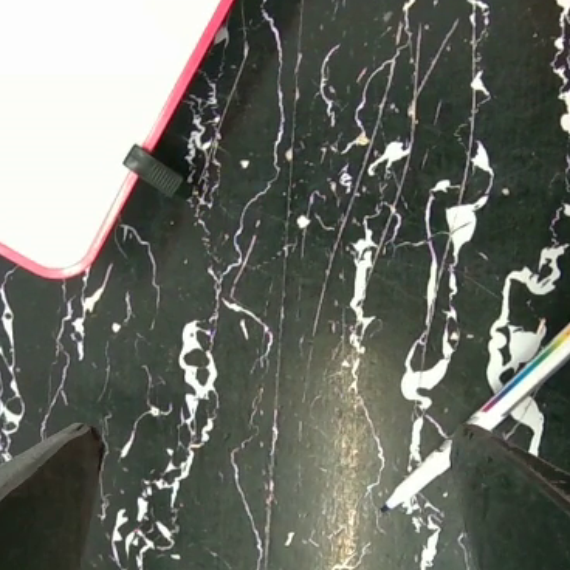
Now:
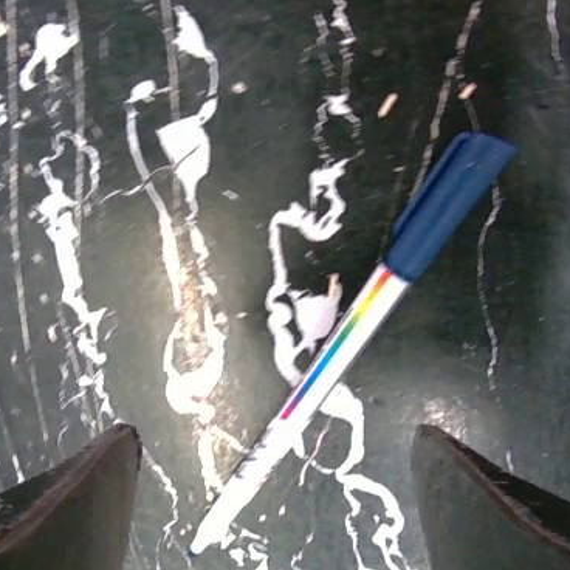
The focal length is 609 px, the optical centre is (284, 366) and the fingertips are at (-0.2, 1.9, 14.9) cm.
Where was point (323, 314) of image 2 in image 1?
[529, 345]
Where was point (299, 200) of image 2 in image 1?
[530, 266]
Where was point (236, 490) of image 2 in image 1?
[430, 467]
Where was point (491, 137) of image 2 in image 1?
out of view
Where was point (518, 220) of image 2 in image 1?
out of view
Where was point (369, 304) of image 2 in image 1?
[565, 339]
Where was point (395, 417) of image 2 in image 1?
[568, 432]
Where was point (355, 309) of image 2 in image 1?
[553, 342]
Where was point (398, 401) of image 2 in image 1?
out of view
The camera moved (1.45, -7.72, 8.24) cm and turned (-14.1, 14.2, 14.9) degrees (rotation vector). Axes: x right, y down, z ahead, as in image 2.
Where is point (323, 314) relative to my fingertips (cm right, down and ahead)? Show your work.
Same point in image 1: (529, 345)
Lens distortion: small
With the camera's turn undone = (529, 345) rotated by (14.1, -14.2, -14.9) degrees = (343, 154)
Shift in y = 154 - 314 = -160 px
Pixels from centre = 154 - 366 = -212 px
Depth = (focal length × move down - pixels from centre × move ahead) / shift = (609 × (-7.72) - (-212) × 8.24) / (-160) = (-4701.48 - (-1746.88)) / (-160) = -2954.6 / (-160) = 18.5 cm
Right of the camera = (x - centre x) × depth / focal length = (323 - 284) × 18.5 / 609 = 1.2 cm
Down from the camera = (y - centre y) × depth / focal length = (314 - 366) × 18.5 / 609 = -1.6 cm
From the fingertips = (right, down, depth) - fingertips = (1.2, -1.6, 18.5) - (-0.2, 1.9, 14.9) = (1.4, -3.5, 3.6) cm
Between the fingers? no
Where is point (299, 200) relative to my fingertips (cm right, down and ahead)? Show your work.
Same point in image 1: (530, 266)
Lens distortion: small
With the camera's turn undone = (530, 266) rotated by (14.1, -14.2, -14.9) degrees = (328, 71)
Shift in y = 71 - 200 = -129 px
Pixels from centre = 71 - 366 = -295 px
Depth = (focal length × move down - pixels from centre × move ahead) / shift = (609 × (-7.72) - (-295) × 8.24) / (-129) = (-4701.48 - (-2430.8)) / (-129) = -2270.68 / (-129) = 17.6 cm
Right of the camera = (x - centre x) × depth / focal length = (299 - 284) × 17.6 / 609 = 0.4 cm
Down from the camera = (y - centre y) × depth / focal length = (200 - 366) × 17.6 / 609 = -4.8 cm
From the fingertips = (right, down, depth) - fingertips = (0.4, -4.8, 17.6) - (-0.2, 1.9, 14.9) = (0.6, -6.7, 2.7) cm
Between the fingers? no
